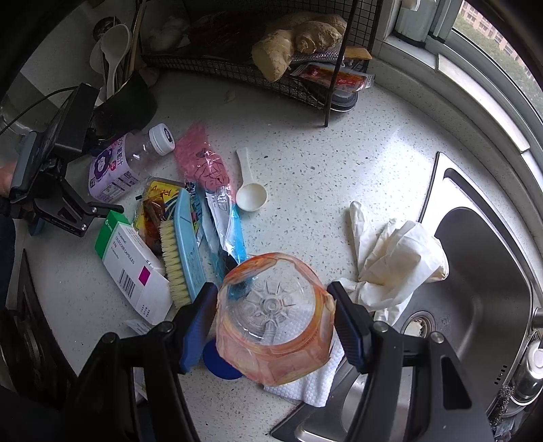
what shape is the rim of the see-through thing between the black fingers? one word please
round
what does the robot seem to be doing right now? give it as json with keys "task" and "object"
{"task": "clearing up or sorting items on the counter by the sink", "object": "clear plastic container"}
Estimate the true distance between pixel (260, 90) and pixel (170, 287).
10.3 in.
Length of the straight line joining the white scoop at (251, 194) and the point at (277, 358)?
5.9 in.
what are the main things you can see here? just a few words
clear plastic container, sink, brush, box, bottle, wrappers, white spoon, crumpled white cloth or paper
